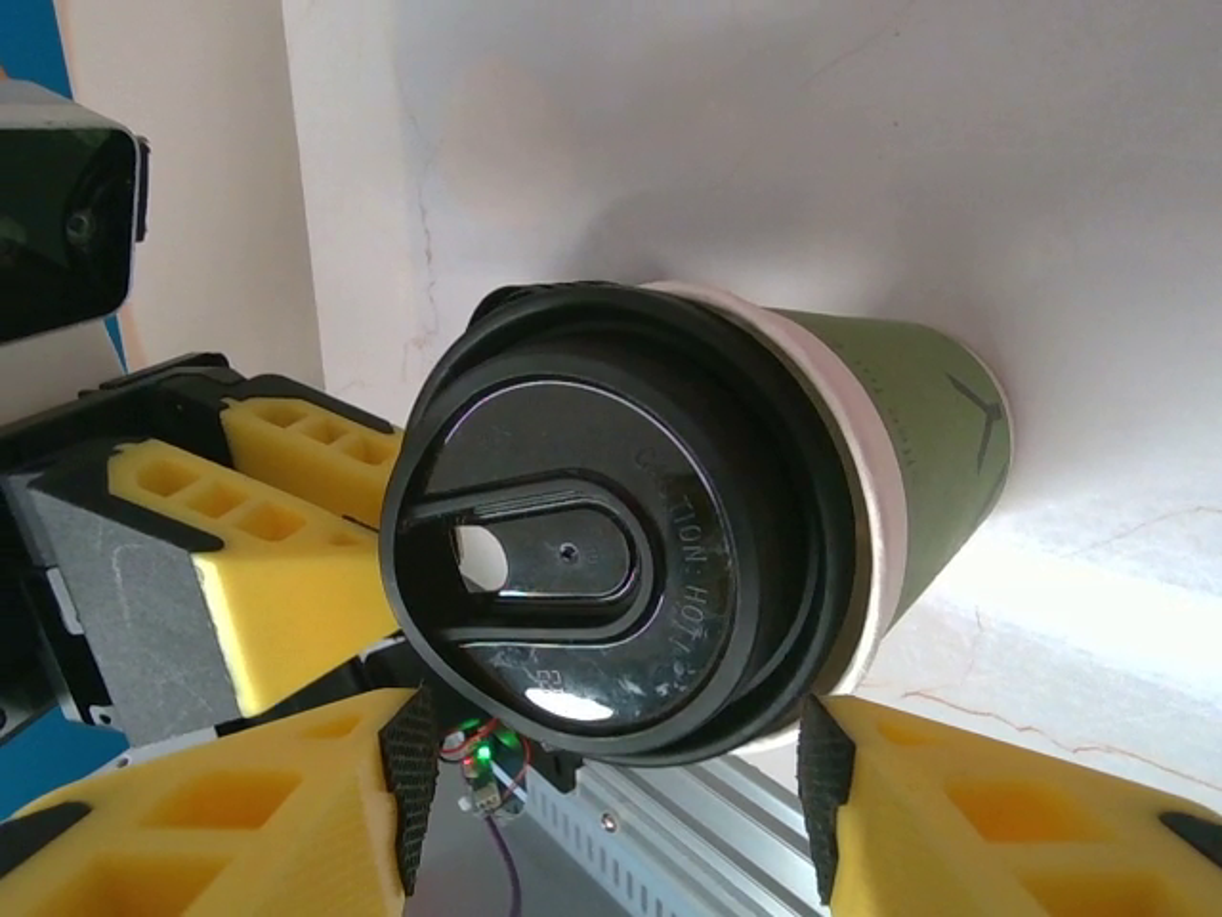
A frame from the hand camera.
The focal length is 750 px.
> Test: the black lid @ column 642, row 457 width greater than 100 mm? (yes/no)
No.
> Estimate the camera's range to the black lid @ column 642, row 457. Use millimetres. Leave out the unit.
110
